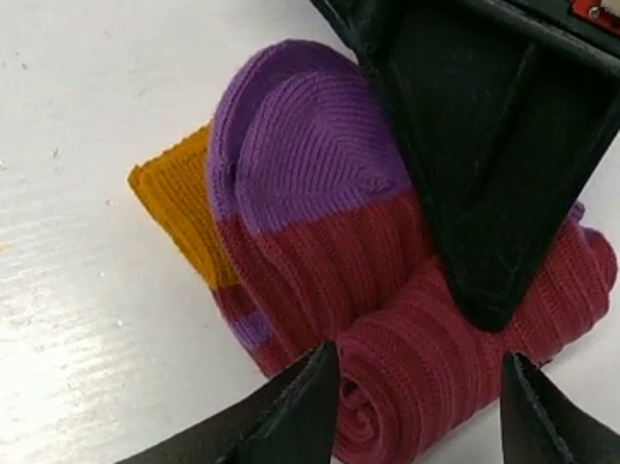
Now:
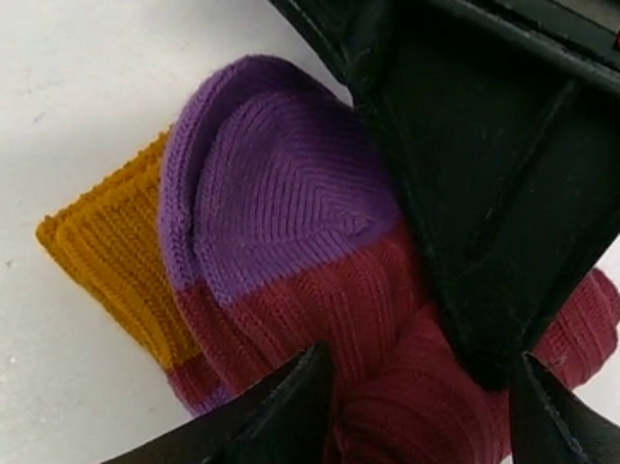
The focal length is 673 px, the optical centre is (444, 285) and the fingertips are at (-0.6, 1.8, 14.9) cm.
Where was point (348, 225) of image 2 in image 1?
[371, 184]
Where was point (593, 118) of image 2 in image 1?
[557, 78]
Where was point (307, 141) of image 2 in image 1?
[342, 114]
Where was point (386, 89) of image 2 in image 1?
[392, 56]
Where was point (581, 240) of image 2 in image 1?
[558, 193]
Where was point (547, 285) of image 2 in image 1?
[531, 234]
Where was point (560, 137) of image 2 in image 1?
[533, 96]
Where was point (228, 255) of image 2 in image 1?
[263, 200]
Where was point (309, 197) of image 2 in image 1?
[341, 161]
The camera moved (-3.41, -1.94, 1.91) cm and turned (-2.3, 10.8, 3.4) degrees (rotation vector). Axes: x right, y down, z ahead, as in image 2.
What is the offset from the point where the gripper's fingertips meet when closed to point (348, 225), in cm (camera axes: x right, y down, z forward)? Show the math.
In image 1: (371, 184)
Lens distortion: small
With the camera's turn undone = (371, 184) rotated by (2.3, -10.8, -3.4) degrees = (230, 160)
Disparity in x = 230 - 348 = -118 px
Pixels from centre = 230 - 444 = -214 px
Depth = (focal length * move right - pixels from centre * move ahead) / disparity = (673 * (-3.41) - (-214) * 1.91) / (-118) = (-2294.93 - (-408.74)) / (-118) = -1886.19 / (-118) = 16.0 cm
Right of the camera = (x - centre x) * depth / focal length = (348 - 444) * 16.0 / 673 = -2.3 cm
Down from the camera = (y - centre y) * depth / focal length = (225 - 285) * 16.0 / 673 = -1.4 cm
From the fingertips = (right, down, depth) - fingertips = (-2.3, -1.4, 16.0) - (-0.6, 1.8, 14.9) = (-1.7, -3.2, 1.1) cm
Is that point where the fingertips would close? no
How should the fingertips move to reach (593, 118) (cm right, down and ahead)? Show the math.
In image 1: (557, 78)
Lens distortion: small
With the camera's turn undone = (557, 78) rotated by (2.3, -10.8, -3.4) degrees = (417, 48)
Disparity in x = 417 - 593 = -176 px
Pixels from centre = 417 - 444 = -27 px
Depth = (focal length * move right - pixels from centre * move ahead) / disparity = (673 * (-3.41) - (-27) * 1.91) / (-176) = (-2294.93 - (-51.57)) / (-176) = -2243.36 / (-176) = 12.7 cm
Right of the camera = (x - centre x) * depth / focal length = (593 - 444) * 12.7 / 673 = 2.8 cm
Down from the camera = (y - centre y) * depth / focal length = (118 - 285) * 12.7 / 673 = -3.2 cm
From the fingertips = (right, down, depth) - fingertips = (2.8, -3.2, 12.7) - (-0.6, 1.8, 14.9) = (3.4, -5.0, -2.2) cm
Is that point where the fingertips would close? no
